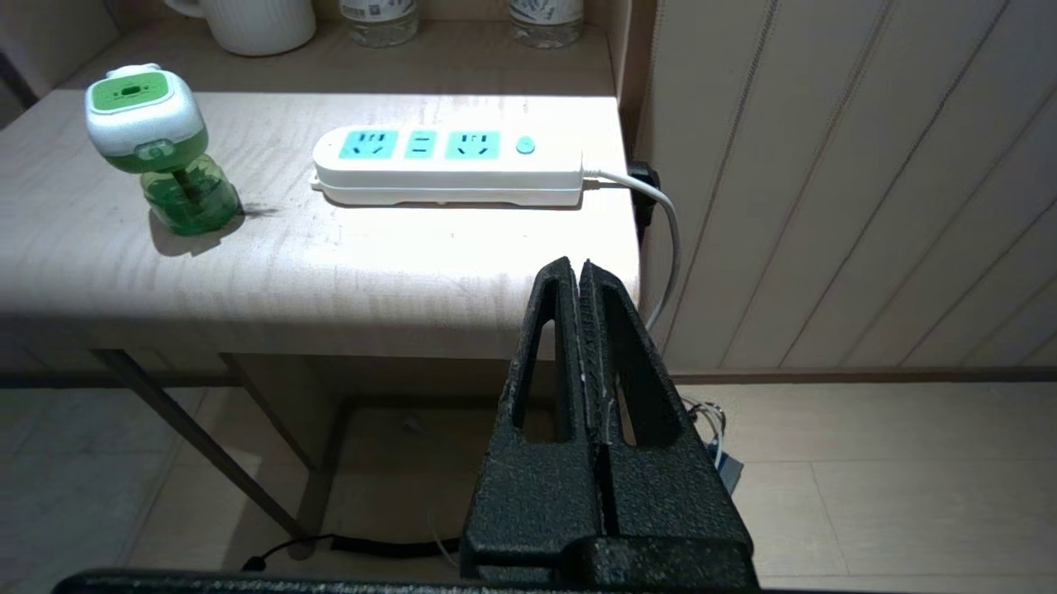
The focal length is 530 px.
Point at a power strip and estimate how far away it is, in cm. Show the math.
Location: (386, 166)
Edges: (315, 164), (582, 170)
Size in pixels = sqrt((582 - 315)^2 + (170 - 164)^2) = 267 px
Real size: about 15.8 cm
Distance from the camera = focal length * real size / size in pixels = 530 * 15.8 / 267 = 31.4 cm
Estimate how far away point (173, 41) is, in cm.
49.5
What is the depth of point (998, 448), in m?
1.040
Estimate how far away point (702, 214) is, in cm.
80.2
